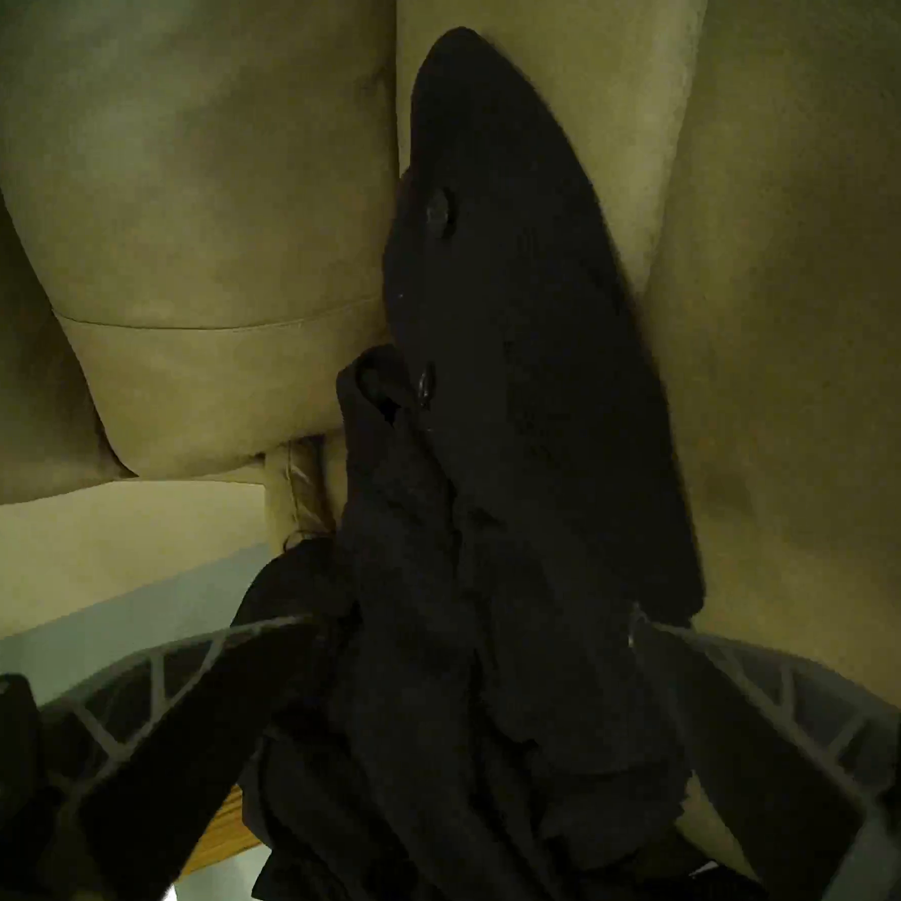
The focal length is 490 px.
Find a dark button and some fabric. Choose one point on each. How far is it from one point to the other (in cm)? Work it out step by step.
Dark button: at (440, 214), depth ≈ 22.0 cm
Fabric: at (197, 158), depth ≈ 30.7 cm
Gap in the image plane ≈ 20.7 cm
Depth gap = 30.7 − 22.0 = 8.7 cm
Distance = √(gap in the image plane² + depth gap²) = √(20.7² + 8.7²) = 22.5 cm
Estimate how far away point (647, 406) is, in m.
0.17
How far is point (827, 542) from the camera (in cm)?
12.9
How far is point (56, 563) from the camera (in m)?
1.20
